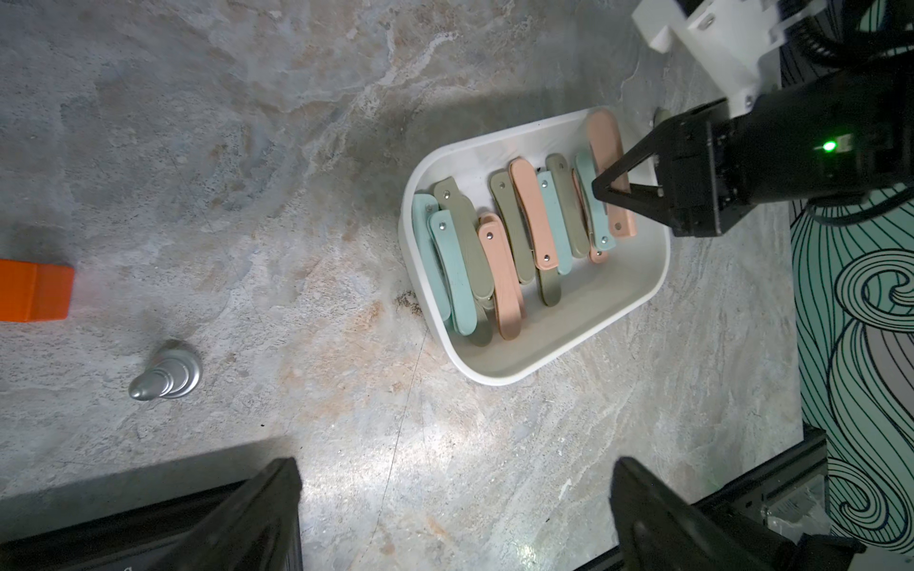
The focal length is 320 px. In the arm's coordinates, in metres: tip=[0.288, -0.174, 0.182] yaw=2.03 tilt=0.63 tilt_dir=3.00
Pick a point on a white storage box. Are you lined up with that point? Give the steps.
White storage box: pixel (570, 341)
Spot straight below the gripper: (368, 368)
Error right in the image ≈ 0.146 m
Error up in the image ≈ 0.019 m
Image right, in the arm's axes = (cos(yaw), sin(yaw)) = (cos(2.03), sin(2.03)) = (-0.443, 0.896)
Image up, in the arm's axes = (-sin(yaw), cos(yaw)) = (-0.896, -0.443)
Move = error right × image right + error up × image up = 0.146 × (-0.443, 0.896) + 0.019 × (-0.896, -0.443) = (-0.082, 0.122) m
Target = tip + move = (0.288, -0.174) + (-0.082, 0.122) = (0.206, -0.052) m
Distance to move = √((-0.082)² + 0.122²) = 0.147 m
Lined up (within 0.02 m)? 0.147 ≥ 0.02, so no
